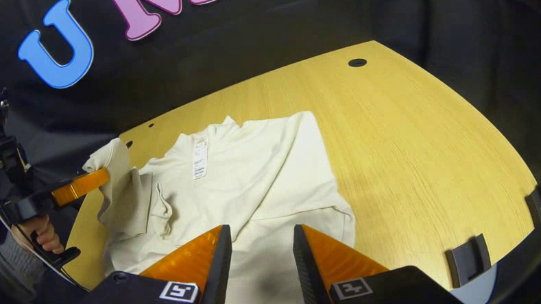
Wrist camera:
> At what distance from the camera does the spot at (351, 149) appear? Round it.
~36 centimetres
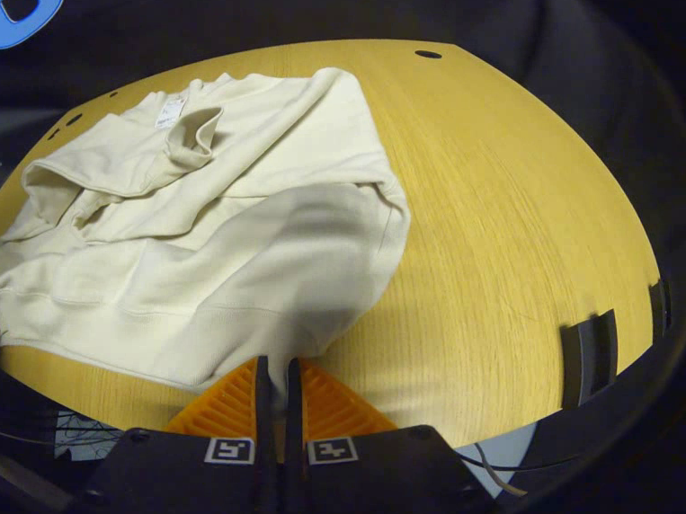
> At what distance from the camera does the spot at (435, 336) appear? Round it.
~16 centimetres
